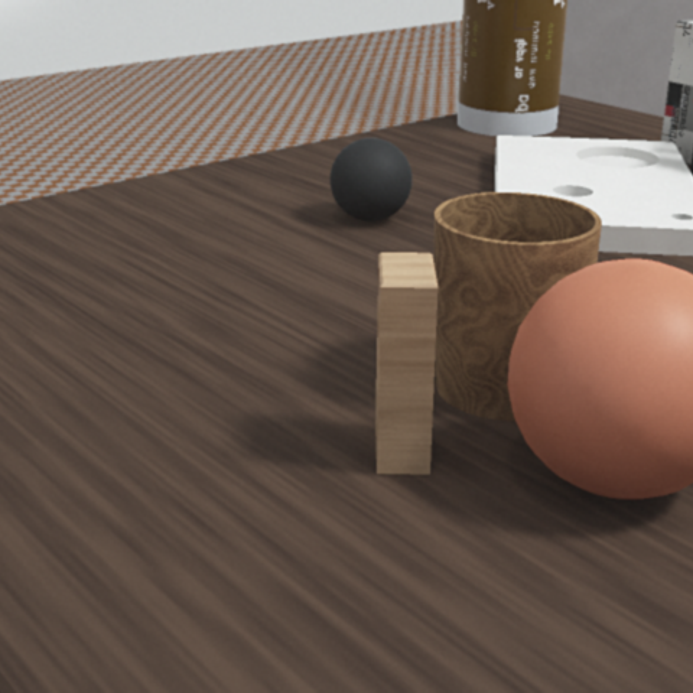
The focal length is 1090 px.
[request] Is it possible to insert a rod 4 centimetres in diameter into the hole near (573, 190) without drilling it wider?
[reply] nope
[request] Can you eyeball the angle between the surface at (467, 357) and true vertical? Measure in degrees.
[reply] 3
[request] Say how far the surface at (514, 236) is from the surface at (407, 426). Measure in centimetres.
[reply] 10
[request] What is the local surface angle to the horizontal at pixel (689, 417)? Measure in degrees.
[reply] 79
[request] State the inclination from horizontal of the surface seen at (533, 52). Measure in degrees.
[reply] 90
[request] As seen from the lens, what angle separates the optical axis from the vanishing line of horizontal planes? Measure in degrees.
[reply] 25
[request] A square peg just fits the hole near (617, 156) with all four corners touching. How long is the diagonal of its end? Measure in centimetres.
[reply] 4
